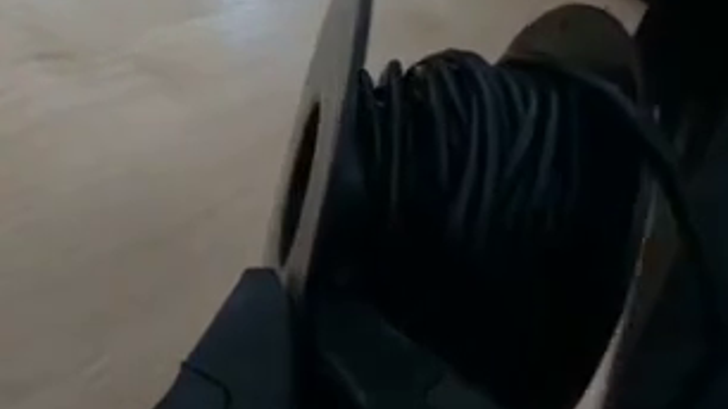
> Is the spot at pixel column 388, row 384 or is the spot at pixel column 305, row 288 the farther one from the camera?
The spot at pixel column 305, row 288
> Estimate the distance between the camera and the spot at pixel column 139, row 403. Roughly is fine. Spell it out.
One hundred fifty-two millimetres
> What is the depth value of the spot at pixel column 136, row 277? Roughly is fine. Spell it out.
One hundred seventy-three millimetres
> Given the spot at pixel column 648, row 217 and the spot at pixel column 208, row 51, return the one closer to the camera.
The spot at pixel column 648, row 217
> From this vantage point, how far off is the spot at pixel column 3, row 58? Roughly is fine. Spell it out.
Two hundred millimetres
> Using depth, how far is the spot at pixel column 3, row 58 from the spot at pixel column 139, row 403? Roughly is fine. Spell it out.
One hundred nine millimetres
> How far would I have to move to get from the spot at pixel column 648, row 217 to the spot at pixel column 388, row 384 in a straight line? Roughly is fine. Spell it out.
Fifty-eight millimetres
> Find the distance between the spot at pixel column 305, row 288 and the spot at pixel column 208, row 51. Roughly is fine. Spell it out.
One hundred seventy-four millimetres
